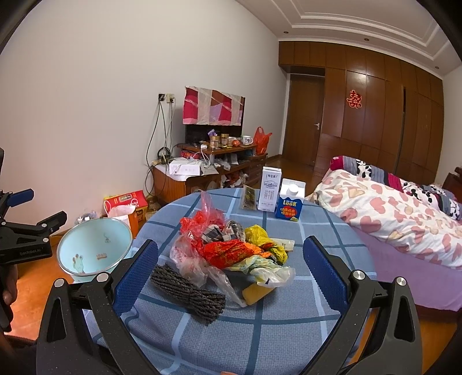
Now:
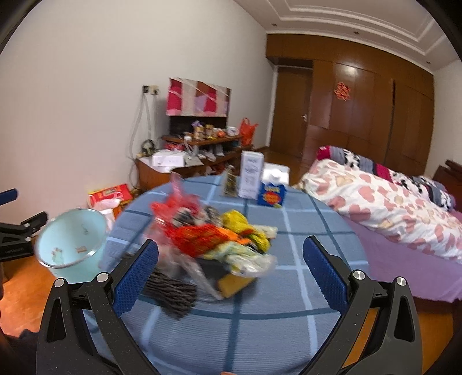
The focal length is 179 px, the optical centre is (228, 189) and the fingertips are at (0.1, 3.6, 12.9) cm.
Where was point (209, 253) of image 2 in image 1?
[235, 265]
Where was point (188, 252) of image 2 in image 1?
[216, 265]
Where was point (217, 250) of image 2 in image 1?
[243, 263]
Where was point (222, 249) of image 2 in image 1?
[248, 262]
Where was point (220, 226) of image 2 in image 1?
[244, 240]
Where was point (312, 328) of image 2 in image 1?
[324, 332]
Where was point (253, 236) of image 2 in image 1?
[273, 249]
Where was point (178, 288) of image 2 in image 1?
[208, 298]
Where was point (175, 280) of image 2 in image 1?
[204, 290]
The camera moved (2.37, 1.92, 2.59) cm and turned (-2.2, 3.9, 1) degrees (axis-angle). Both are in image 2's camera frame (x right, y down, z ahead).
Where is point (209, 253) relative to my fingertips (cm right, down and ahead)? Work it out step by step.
Match in image 1: (235, 265)
Lens distortion: too large to triangulate
Depth by eye ≈ 25.2 cm
Right of the camera ≈ -2.8 cm
Down from the camera ≈ 9.5 cm
Offset = (right, down, depth) - fingertips = (-2.8, 9.5, 25.2) - (0.1, 3.6, 12.9) = (-2.9, 5.9, 12.3) cm
Would closing now pinch that exact spot? no
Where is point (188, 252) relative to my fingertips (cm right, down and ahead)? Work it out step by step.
Match in image 1: (216, 265)
Lens distortion: too large to triangulate
Depth by eye ≈ 24.4 cm
Right of the camera ≈ -5.8 cm
Down from the camera ≈ 9.2 cm
Offset = (right, down, depth) - fingertips = (-5.8, 9.2, 24.4) - (0.1, 3.6, 12.9) = (-5.9, 5.6, 11.5) cm
Would closing now pinch that exact spot? no
